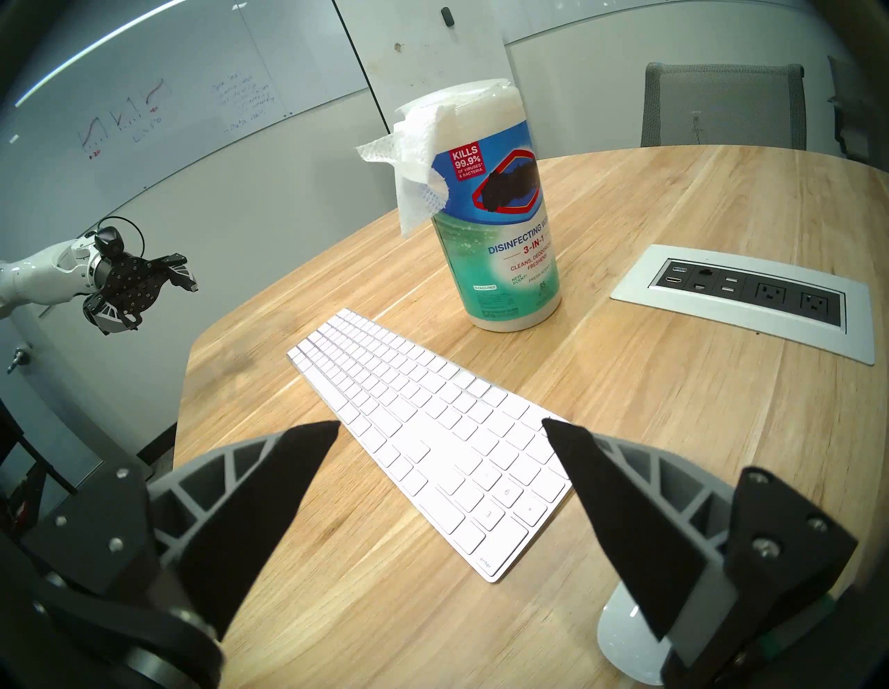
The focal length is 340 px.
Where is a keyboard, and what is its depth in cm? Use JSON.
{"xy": [461, 443], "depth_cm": 25.7}
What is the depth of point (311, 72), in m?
1.709
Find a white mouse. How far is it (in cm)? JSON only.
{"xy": [628, 642], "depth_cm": 13.1}
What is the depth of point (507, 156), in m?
0.252
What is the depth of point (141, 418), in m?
1.663
